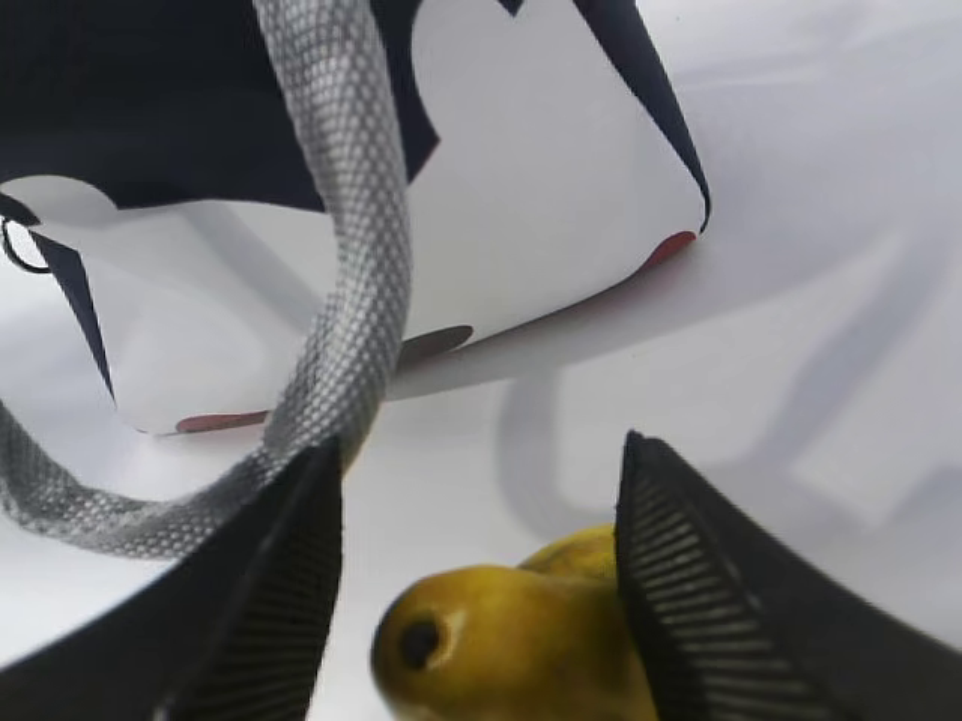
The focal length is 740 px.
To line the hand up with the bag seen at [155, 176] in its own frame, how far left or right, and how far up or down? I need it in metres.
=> 0.075 meters to the left / 0.034 meters up
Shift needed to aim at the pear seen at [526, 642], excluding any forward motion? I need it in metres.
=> 0.006 meters to the right / 0.006 meters down
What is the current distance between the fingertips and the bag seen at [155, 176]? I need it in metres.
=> 0.115 meters
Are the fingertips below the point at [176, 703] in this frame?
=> no
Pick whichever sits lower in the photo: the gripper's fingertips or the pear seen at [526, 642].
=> the pear seen at [526, 642]
